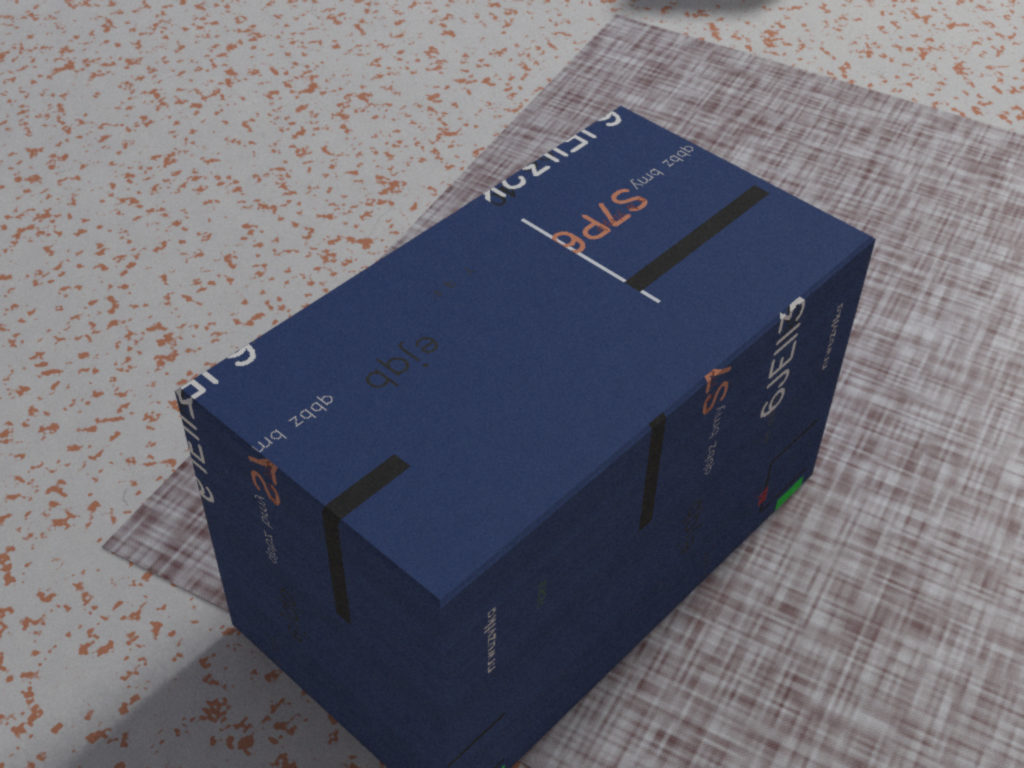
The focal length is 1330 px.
<question>which is deeper the point at (255, 498) or the point at (759, 445)</question>
<answer>the point at (759, 445)</answer>
<question>Is the point at (749, 258) located more distant from the camera compared to the point at (617, 444)?</question>
<answer>yes</answer>
<question>Camera-to-box at (522, 438) range?</question>
<answer>22.5 centimeters</answer>
<question>Give me the depth of the point at (777, 738).</question>
<answer>26.8 centimeters</answer>
<question>how far away is the point at (630, 309) from the camera in this shot</question>
<answer>24.7 centimeters</answer>
<question>Measure the point at (759, 445) to the box at (522, 438), straight line.</question>
<answer>7.1 centimeters</answer>
<question>Quick one: depth of the point at (507, 241)?</question>
<answer>26.0 centimeters</answer>
